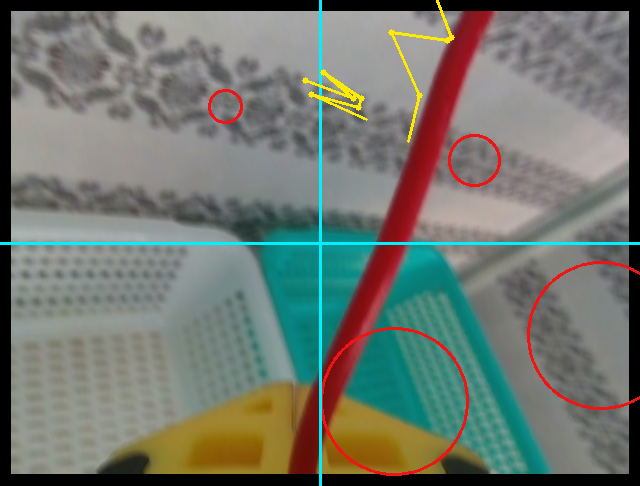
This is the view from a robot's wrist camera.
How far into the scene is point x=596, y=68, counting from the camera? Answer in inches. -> 15.6 inches
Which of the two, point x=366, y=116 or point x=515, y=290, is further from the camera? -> point x=515, y=290
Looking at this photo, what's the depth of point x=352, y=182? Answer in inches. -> 16.9 inches
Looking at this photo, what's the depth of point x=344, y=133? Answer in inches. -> 14.3 inches
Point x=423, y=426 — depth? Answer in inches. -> 20.4 inches
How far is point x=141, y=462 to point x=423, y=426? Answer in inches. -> 20.0 inches
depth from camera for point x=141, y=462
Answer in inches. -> 2.4 inches
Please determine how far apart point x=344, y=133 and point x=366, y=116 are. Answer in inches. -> 0.9 inches
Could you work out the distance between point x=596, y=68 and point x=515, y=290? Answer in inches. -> 15.9 inches
